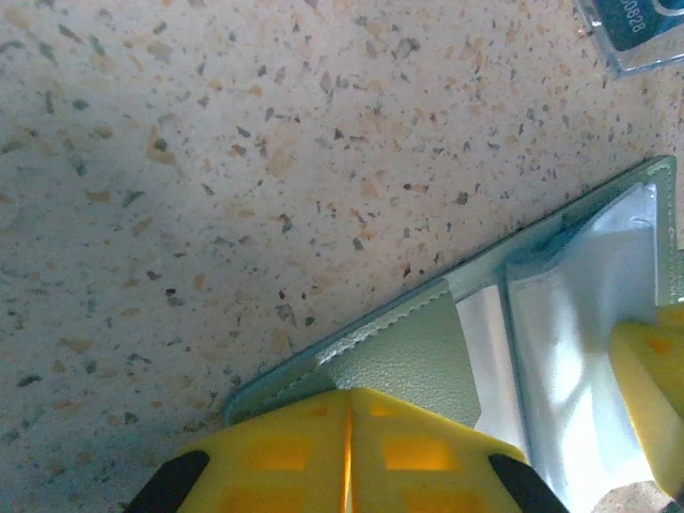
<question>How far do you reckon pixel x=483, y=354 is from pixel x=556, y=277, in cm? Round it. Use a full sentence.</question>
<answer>In the real scene, pixel x=483, y=354 and pixel x=556, y=277 are separated by 3 centimetres, point to point.</answer>
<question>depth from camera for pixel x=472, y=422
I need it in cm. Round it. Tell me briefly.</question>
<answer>The distance between the lens and pixel x=472, y=422 is 12 centimetres.</answer>
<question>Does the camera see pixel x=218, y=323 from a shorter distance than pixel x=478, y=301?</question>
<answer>Yes.</answer>
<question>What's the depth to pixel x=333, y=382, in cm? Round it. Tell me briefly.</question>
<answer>Along the camera's viewing axis, pixel x=333, y=382 is 9 centimetres out.</answer>
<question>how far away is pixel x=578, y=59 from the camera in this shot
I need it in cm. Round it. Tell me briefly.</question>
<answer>The depth at pixel x=578, y=59 is 11 centimetres.</answer>
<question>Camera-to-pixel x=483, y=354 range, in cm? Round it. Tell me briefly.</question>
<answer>Along the camera's viewing axis, pixel x=483, y=354 is 11 centimetres out.</answer>
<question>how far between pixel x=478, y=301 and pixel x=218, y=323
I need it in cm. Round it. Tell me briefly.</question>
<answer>The 3D distance between pixel x=478, y=301 and pixel x=218, y=323 comes to 7 centimetres.</answer>
